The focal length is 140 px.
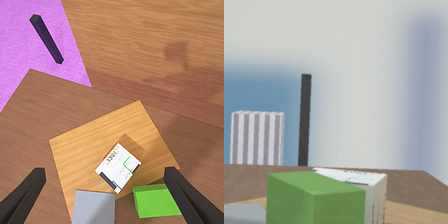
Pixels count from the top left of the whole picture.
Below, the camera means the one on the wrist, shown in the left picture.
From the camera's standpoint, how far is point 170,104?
3.262 ft

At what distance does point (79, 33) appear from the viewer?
2.228 feet

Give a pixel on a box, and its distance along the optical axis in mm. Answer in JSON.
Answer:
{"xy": [118, 167], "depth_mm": 311}

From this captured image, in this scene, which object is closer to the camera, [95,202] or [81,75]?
[95,202]

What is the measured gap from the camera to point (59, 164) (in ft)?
1.214

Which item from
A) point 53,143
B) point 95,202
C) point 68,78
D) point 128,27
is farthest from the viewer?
point 68,78

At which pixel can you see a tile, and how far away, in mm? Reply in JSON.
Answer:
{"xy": [93, 207], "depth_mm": 329}

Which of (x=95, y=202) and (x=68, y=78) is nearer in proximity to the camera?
(x=95, y=202)

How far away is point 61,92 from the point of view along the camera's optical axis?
0.453 m

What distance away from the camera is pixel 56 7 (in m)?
1.937

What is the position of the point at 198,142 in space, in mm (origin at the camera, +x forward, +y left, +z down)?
(379, -231, 81)

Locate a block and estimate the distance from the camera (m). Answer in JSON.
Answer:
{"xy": [154, 201], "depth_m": 0.275}

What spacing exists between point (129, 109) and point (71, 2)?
1.660 feet

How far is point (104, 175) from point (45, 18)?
2.320m

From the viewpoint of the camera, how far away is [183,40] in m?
0.536

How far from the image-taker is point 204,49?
1.774 ft

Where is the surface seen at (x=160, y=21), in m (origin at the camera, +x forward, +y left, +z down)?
(0.499, -0.173, -0.323)

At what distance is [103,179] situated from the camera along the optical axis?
0.353 metres

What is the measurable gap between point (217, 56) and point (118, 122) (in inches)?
18.78
